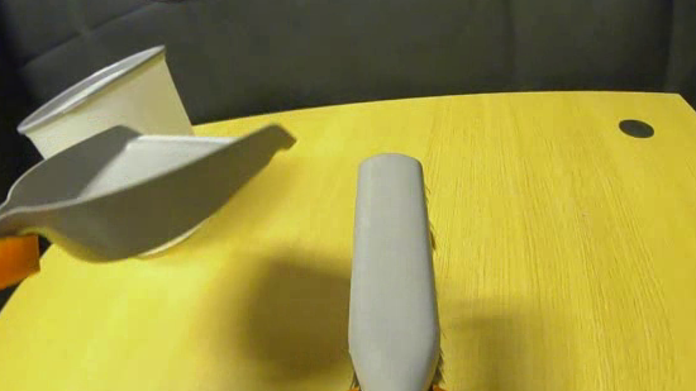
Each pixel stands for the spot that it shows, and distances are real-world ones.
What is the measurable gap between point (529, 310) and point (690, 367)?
0.542 feet

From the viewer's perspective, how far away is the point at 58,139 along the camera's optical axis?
385 mm

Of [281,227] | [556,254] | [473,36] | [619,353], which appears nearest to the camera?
[619,353]

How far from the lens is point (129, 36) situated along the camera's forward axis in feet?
2.871

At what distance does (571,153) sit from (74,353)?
0.738 metres

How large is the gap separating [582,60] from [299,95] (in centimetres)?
62.1

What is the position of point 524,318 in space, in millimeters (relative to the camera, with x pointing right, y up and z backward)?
(153, -122, -316)

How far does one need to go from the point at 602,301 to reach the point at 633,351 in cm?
6.3

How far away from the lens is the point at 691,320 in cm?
25.0

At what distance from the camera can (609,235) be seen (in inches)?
14.25

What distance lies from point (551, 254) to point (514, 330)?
107mm

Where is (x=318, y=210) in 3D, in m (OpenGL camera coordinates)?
(-0.039, -0.022, -0.523)

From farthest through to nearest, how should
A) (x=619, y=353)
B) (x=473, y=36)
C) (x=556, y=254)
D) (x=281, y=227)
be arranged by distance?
(x=473, y=36), (x=281, y=227), (x=556, y=254), (x=619, y=353)

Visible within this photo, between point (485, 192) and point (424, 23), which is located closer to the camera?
point (485, 192)

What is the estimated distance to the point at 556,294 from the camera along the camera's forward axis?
12.83 inches

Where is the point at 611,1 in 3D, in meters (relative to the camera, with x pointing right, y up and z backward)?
(0.497, 0.445, -0.584)

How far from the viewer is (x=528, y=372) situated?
272 millimetres

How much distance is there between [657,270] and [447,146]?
0.357m

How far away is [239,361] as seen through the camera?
35.4 centimetres

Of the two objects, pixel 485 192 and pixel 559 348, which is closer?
pixel 559 348

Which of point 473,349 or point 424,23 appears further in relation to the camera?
point 424,23

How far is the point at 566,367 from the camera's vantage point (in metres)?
0.264

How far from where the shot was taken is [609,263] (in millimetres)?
334
